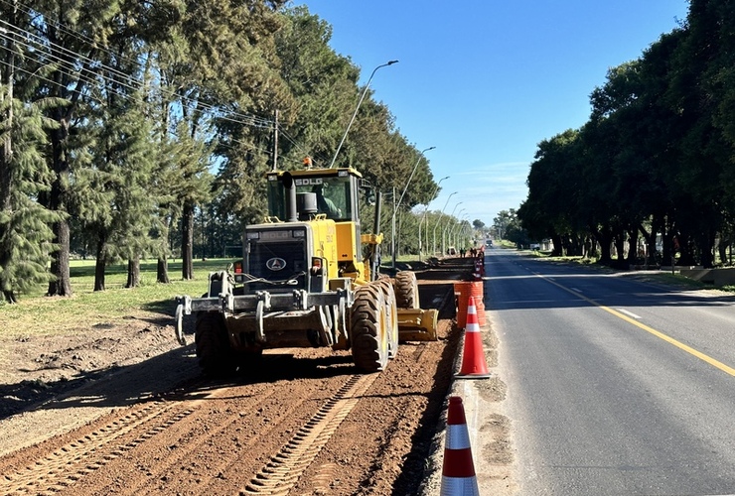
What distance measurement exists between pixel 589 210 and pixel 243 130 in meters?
27.4

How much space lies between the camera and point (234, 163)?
42719 mm

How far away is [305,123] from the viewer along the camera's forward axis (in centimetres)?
4912

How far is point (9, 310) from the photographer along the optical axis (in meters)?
20.9

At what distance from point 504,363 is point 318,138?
4152 centimetres

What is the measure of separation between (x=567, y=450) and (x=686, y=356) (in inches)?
211

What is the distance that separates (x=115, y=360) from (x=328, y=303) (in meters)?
6.50

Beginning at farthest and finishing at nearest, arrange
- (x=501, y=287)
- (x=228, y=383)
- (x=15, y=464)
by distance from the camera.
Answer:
(x=501, y=287)
(x=228, y=383)
(x=15, y=464)

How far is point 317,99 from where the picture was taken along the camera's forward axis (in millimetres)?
50688

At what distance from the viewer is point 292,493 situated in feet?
18.0

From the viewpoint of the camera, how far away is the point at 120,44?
27156 millimetres

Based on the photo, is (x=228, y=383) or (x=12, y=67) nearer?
(x=228, y=383)

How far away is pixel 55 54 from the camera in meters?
25.5

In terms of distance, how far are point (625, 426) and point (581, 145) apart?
53.8m

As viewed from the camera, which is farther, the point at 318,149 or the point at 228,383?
the point at 318,149

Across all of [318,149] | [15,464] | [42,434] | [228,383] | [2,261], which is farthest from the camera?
[318,149]

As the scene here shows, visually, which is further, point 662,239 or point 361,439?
point 662,239

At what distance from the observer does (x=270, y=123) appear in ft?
140

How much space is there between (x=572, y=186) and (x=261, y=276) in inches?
2132

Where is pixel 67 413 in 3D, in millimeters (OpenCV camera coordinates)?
(-3742, 2060, 8945)

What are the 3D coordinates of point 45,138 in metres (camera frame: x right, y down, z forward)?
(-10.61, -3.61, 23.66)

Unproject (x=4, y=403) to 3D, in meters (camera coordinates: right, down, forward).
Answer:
(-5.20, 2.22, 10.28)

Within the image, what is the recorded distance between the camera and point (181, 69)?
36812 mm
